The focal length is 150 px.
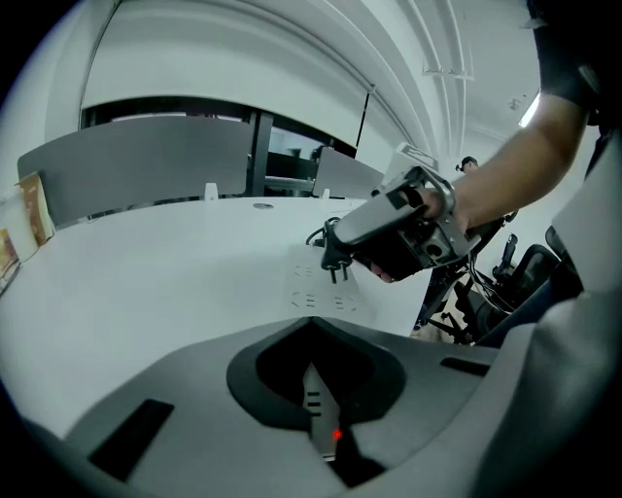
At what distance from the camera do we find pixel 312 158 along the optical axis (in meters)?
0.976

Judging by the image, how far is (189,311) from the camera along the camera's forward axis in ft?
0.398

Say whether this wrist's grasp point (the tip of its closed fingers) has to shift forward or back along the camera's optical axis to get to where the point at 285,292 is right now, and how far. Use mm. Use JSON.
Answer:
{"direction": "forward", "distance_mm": 66}

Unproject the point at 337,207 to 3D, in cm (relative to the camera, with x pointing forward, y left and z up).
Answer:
(64.9, -13.0, 18.7)

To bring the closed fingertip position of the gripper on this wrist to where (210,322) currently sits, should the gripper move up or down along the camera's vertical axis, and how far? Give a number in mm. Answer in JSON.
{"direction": "down", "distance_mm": 20}

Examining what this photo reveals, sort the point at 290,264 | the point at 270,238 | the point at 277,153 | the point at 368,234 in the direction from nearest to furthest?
the point at 368,234 < the point at 290,264 < the point at 270,238 < the point at 277,153

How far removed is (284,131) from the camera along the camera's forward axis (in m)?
0.749

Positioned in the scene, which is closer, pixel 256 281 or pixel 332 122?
pixel 256 281

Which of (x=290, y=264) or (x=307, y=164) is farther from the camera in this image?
(x=307, y=164)

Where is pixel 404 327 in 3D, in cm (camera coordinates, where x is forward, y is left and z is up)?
(16.4, -13.0, -10.7)

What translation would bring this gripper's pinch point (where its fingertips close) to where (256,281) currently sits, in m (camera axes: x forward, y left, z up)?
(0.074, 0.078, 0.010)

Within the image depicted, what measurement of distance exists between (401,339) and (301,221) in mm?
373

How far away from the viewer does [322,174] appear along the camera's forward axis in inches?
26.18

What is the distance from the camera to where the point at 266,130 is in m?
0.654

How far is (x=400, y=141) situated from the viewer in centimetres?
152.5

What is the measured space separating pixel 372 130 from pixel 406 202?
5.106 feet

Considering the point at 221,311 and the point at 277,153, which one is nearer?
the point at 221,311

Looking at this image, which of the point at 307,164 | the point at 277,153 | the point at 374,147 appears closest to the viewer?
the point at 277,153

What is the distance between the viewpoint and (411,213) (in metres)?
0.115

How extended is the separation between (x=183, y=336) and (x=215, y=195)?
1.453 ft

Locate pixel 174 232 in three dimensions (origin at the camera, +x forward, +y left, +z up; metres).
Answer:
(0.229, 0.265, 0.031)

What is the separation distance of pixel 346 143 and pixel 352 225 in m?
1.259

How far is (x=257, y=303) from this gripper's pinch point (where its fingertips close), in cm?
8.1

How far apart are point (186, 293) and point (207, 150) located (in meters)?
0.421

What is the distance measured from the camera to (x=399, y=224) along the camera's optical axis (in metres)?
0.118

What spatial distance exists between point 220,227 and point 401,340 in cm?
34.0

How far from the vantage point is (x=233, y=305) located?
0.145 metres
